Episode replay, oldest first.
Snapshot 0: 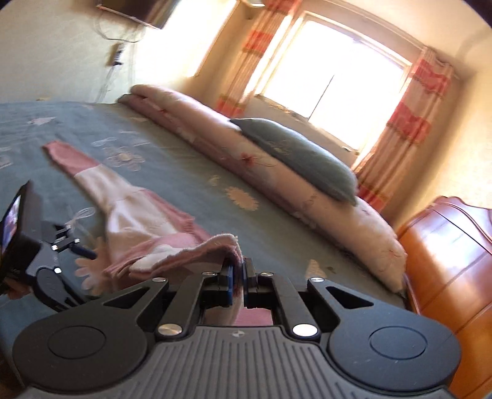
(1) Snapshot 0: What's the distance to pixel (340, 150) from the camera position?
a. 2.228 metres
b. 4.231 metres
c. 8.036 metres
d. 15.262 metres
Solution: a
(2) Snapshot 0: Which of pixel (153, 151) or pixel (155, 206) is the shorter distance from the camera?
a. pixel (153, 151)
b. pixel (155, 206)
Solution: b
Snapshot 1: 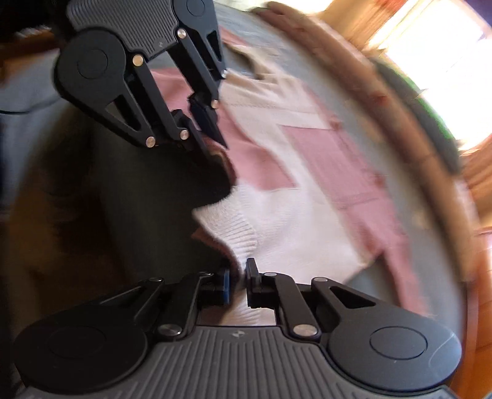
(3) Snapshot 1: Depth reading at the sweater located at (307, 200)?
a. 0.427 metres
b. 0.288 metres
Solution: b
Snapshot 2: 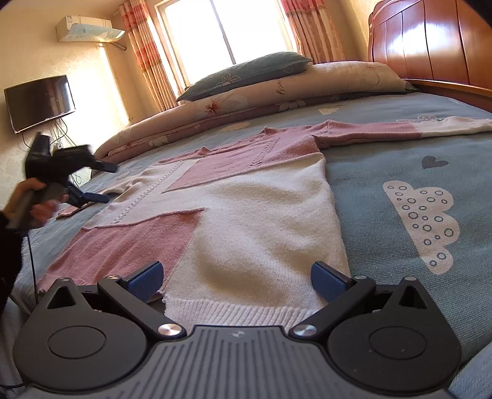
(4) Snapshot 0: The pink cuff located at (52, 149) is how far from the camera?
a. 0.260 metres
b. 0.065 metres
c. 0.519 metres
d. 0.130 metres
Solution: c
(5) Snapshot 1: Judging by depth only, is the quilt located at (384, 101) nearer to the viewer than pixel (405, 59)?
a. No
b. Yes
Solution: b
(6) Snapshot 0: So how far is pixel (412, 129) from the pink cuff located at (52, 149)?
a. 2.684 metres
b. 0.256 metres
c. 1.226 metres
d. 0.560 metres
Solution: a
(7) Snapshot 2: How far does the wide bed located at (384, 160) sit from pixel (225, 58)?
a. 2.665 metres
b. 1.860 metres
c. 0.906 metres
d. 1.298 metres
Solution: a
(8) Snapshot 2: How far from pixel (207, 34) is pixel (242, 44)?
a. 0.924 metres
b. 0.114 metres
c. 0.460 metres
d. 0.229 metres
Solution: c
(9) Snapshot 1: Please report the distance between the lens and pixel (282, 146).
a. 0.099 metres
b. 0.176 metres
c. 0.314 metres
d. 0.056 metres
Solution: c
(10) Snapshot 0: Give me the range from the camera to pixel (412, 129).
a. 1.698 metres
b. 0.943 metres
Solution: a
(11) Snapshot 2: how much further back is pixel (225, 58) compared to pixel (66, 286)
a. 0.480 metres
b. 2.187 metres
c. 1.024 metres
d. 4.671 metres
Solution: b
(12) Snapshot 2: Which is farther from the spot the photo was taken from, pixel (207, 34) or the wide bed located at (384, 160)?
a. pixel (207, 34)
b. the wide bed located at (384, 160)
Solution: a
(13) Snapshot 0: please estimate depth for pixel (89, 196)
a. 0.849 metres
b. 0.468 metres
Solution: b
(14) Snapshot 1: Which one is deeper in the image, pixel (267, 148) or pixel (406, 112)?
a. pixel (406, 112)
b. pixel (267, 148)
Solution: a
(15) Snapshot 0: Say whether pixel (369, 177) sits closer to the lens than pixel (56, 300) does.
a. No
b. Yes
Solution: a
